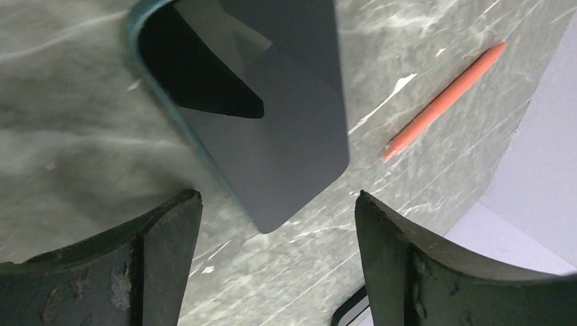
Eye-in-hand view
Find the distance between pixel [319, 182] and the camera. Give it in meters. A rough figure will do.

about 0.21 meters

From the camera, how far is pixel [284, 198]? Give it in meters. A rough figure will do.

about 0.20 meters

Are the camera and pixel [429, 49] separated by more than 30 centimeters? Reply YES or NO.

NO

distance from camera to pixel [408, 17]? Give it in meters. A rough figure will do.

about 0.18 meters

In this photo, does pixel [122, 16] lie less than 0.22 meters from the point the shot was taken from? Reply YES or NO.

YES

